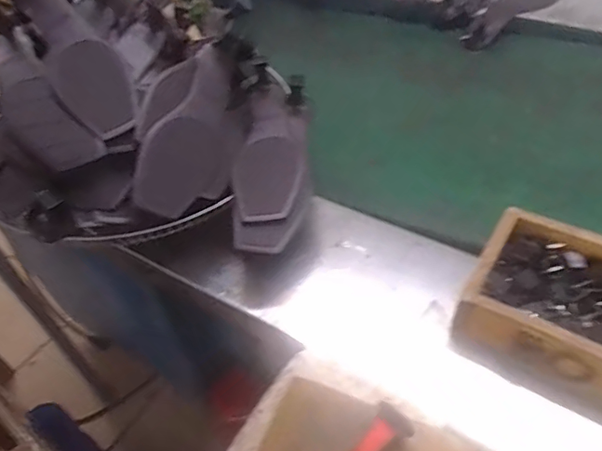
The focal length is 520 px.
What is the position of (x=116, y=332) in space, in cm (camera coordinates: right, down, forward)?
(-51.0, 29.6, 140.8)

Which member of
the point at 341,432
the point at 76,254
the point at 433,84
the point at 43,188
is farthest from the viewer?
the point at 76,254

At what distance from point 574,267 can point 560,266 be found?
13 millimetres

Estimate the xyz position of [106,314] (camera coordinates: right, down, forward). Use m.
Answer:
(-0.529, 0.243, 1.386)

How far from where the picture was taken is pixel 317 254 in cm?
61.3

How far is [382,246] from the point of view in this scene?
618mm

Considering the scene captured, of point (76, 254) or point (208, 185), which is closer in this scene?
point (208, 185)

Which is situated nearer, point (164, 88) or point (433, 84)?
point (164, 88)

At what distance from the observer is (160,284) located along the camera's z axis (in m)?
1.38

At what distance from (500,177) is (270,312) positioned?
370mm

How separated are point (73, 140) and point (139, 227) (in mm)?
111

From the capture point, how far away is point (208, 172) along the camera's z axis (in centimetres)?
58.8

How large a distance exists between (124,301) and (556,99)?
1.11 metres

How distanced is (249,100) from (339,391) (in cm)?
39.2

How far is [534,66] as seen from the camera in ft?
2.91

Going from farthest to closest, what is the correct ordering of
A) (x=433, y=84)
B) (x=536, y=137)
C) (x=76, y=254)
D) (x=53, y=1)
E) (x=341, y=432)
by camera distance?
(x=76, y=254)
(x=433, y=84)
(x=536, y=137)
(x=53, y=1)
(x=341, y=432)

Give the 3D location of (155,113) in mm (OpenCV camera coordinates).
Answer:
(-156, -120, 553)

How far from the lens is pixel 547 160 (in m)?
0.73

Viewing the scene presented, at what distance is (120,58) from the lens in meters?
0.60

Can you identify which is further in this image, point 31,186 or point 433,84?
point 433,84

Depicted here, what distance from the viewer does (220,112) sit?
609mm

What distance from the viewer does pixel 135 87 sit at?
58.6 cm

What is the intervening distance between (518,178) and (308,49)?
2.180 ft
